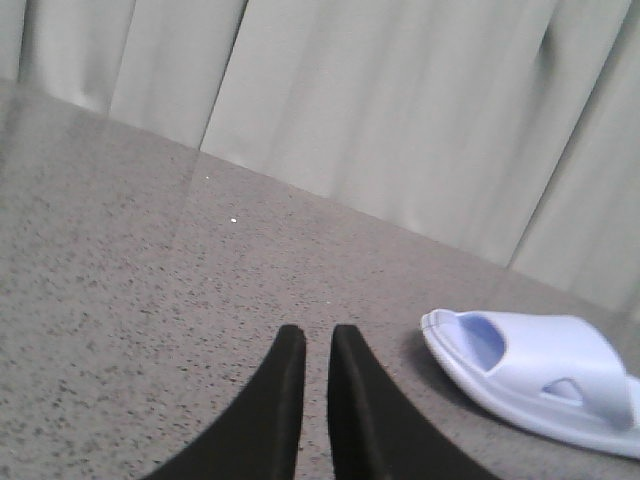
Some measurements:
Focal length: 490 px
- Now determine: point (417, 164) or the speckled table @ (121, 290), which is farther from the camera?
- point (417, 164)
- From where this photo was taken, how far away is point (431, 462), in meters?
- 0.07 m
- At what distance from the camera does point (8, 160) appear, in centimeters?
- 40 cm
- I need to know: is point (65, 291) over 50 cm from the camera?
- nope
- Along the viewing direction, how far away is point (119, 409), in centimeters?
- 21 cm
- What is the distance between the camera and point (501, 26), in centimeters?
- 57 cm
